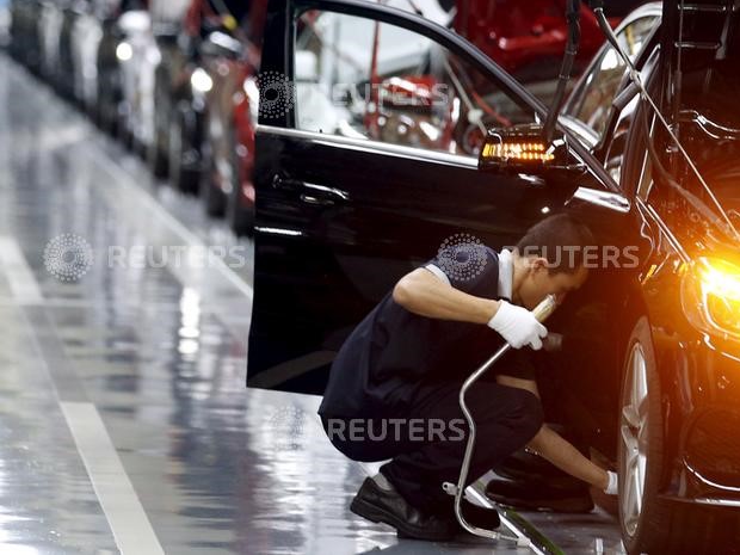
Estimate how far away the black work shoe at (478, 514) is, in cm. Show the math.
Edge pixels: (449, 506), (500, 524)
Actual size across the line of sight ≈ 17.7 cm
Apparent size = √((500 − 449)² + (524 − 506)²) = 54 px
Focal length ≈ 4830 px
Distance = focal length × actual size ÷ apparent size = 4830 × 17.7 ÷ 54 = 1583.2 cm
